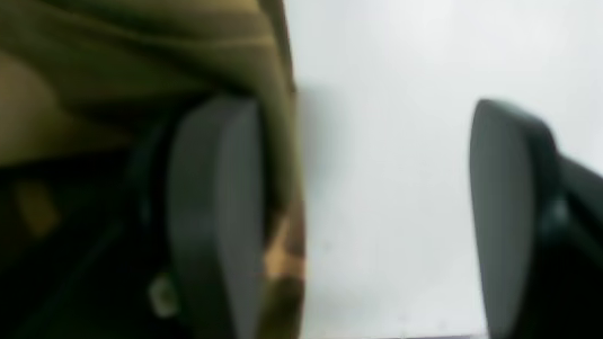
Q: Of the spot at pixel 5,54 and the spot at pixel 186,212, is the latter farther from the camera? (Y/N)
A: N.
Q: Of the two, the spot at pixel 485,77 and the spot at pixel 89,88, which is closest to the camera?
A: The spot at pixel 89,88.
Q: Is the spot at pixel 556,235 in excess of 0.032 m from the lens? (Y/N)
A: Y.
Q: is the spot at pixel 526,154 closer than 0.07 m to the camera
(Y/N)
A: N.
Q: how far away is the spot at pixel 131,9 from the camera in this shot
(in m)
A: 0.11 m.
